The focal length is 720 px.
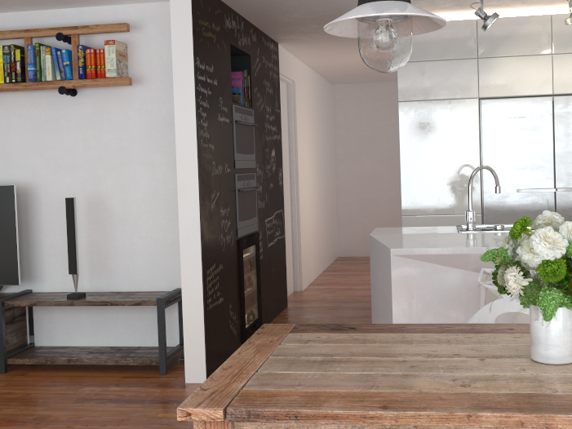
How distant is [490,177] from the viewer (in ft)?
18.4

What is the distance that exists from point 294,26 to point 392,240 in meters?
2.59

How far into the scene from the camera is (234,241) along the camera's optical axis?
524cm

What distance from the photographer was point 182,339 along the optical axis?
17.0ft

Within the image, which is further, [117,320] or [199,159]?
[117,320]

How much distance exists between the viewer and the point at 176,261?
5.15 meters

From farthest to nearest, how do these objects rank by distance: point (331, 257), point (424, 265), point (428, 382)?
1. point (331, 257)
2. point (424, 265)
3. point (428, 382)

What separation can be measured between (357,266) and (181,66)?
550 cm

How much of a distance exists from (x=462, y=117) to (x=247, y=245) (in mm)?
1957

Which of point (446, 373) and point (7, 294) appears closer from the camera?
point (446, 373)

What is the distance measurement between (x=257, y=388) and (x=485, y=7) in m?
4.34

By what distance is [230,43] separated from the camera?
5232 millimetres

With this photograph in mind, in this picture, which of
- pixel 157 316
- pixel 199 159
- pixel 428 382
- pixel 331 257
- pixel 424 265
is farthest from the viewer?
pixel 331 257

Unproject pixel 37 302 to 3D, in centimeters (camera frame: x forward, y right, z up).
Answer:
(500, -166, -59)

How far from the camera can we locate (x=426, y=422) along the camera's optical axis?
173 centimetres

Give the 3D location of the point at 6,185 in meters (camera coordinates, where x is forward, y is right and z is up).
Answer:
(5.16, -1.94, 0.20)

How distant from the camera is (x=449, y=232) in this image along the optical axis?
436 centimetres

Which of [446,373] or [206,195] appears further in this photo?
[206,195]

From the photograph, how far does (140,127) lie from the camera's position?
16.8 ft

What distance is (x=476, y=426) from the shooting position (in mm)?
1703

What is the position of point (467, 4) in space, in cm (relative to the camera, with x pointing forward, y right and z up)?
(531, 136, 158)

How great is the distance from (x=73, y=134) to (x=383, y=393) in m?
3.93

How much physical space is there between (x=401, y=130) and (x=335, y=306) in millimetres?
1976
